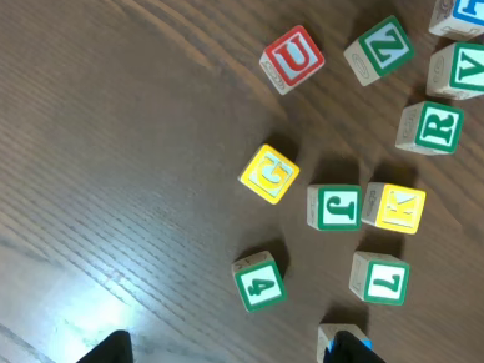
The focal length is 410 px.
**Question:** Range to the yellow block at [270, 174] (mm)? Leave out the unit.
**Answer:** 268

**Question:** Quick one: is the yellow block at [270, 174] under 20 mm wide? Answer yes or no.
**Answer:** No

